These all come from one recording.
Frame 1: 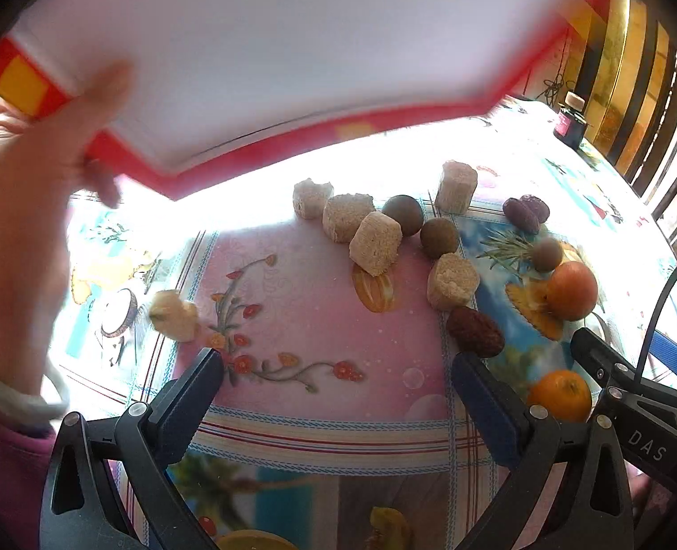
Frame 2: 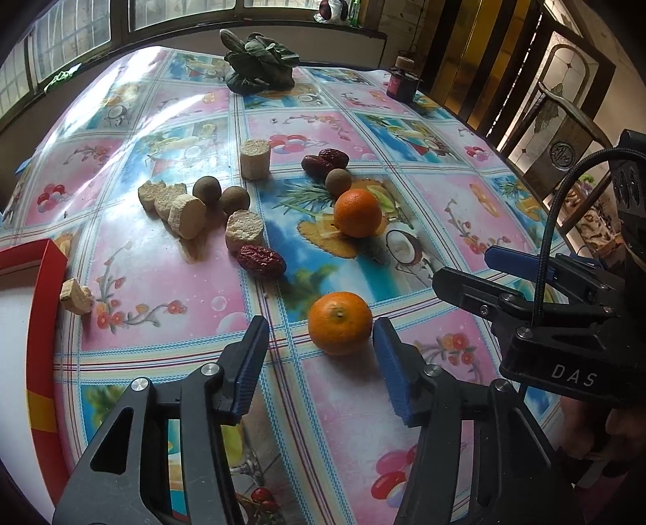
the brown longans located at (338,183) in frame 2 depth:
189 mm.
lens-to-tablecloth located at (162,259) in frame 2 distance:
147 mm.
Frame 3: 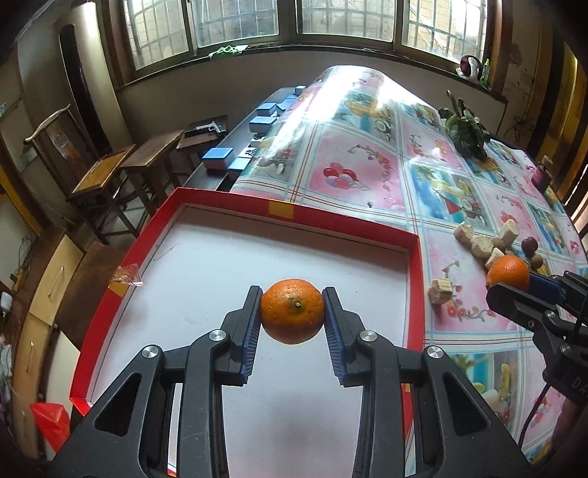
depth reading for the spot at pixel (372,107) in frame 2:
343 mm.
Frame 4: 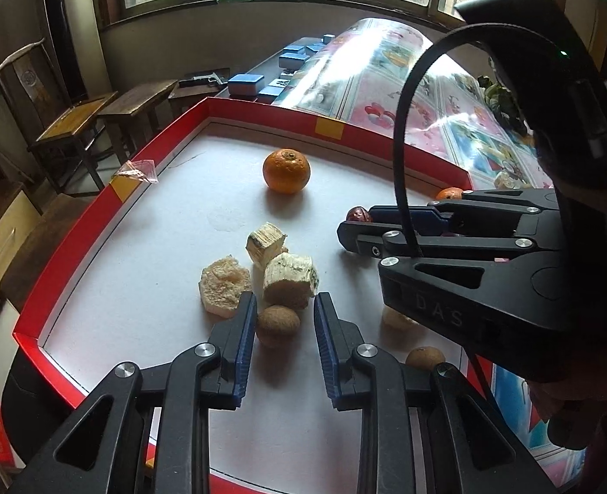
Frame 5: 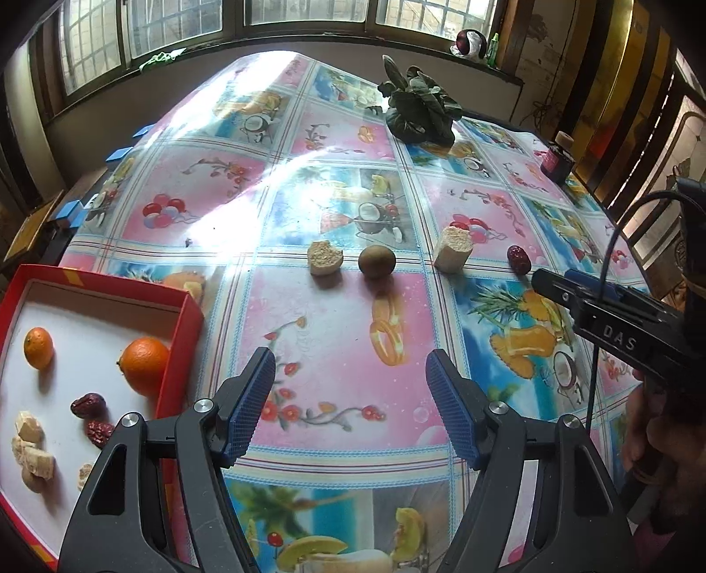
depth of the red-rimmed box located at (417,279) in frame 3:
171 mm.
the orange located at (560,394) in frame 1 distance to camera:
83 mm.
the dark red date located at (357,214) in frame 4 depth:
169 mm.
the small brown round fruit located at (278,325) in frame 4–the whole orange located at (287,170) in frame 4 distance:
103 mm.
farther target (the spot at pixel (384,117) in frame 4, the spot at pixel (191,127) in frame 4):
The spot at pixel (384,117) in frame 4.
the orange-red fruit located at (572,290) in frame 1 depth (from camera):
107 mm.
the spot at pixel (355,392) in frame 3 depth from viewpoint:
136 mm.
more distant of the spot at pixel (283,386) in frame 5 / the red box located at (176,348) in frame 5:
The spot at pixel (283,386) in frame 5.
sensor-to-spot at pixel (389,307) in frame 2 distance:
154 mm.
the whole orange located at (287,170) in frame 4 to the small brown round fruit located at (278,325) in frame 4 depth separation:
58 mm.
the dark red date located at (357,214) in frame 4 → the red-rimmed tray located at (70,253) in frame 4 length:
190 mm.
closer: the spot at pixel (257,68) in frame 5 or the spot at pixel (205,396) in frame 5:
The spot at pixel (205,396) in frame 5.
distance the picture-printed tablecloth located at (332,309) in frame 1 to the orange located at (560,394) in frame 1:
117 mm.
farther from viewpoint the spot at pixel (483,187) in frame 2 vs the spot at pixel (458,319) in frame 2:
The spot at pixel (483,187) in frame 2.
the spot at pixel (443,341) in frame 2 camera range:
145 mm.
